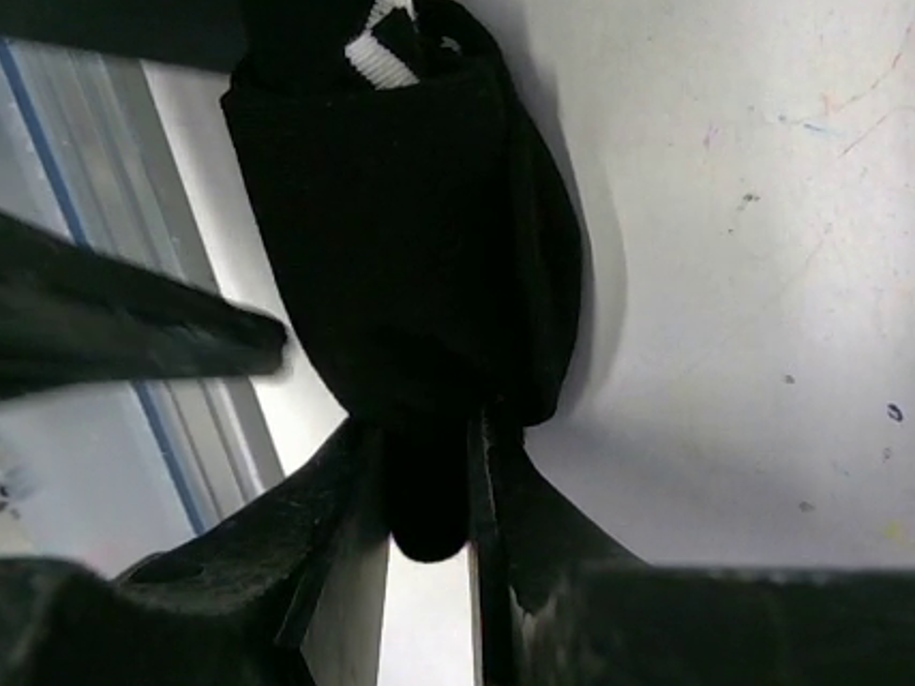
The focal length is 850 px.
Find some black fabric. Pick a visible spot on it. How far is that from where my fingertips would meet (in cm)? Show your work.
Where the fingertips would meet: pixel (433, 415), depth: about 14.9 cm
Black fabric: pixel (418, 228), depth: about 11.5 cm
Forward = object depth - fingertip depth = 11.5 - 14.9 = -3.4 cm
Right of the fingertips: about -0.1 cm
Down from the fingertips: about -3.0 cm
Total distance = sqrt(forward^2 + right^2 + down^2) = sqrt((-3.4)^2 + (-0.1)^2 + (-3.0)^2) = 4.5 cm
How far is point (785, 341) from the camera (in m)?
0.107
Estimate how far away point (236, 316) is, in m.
0.112
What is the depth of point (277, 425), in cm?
23.6
